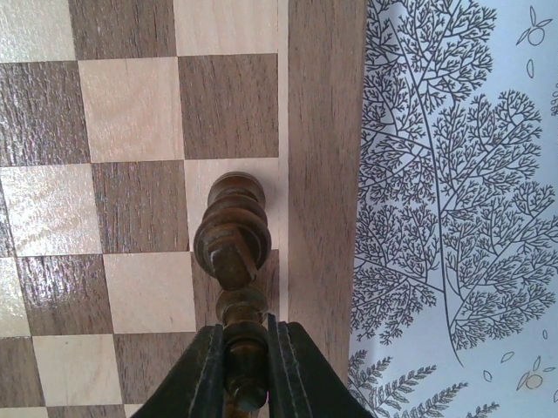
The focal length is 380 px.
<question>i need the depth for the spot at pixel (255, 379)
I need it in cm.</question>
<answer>8.0 cm.</answer>
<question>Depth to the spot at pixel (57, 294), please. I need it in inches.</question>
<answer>4.8 in.</answer>
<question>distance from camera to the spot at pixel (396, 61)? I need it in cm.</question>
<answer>13.9 cm.</answer>
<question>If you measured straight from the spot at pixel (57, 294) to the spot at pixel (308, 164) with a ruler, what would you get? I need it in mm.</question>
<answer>97 mm.</answer>
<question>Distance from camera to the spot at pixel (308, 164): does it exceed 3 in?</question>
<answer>Yes.</answer>
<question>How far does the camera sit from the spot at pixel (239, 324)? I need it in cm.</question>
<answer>9.0 cm.</answer>
